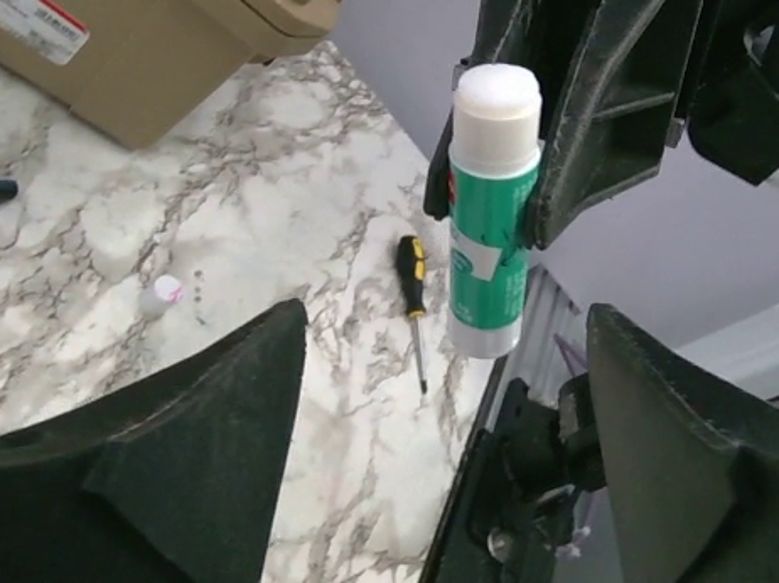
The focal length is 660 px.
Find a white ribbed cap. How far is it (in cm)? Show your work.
Position in the image: (496, 98)
Edges: (493, 174), (500, 65)
Span in pixels = √((500 - 493)² + (174 - 65)²) = 109 px
Real span ≈ 2.2 cm
Distance from the camera = focal length × real span / span in pixels = 660 × 2.2 / 109 = 13.3 cm
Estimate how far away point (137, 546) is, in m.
0.074
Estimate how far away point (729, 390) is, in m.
0.095
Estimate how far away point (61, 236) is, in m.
0.405
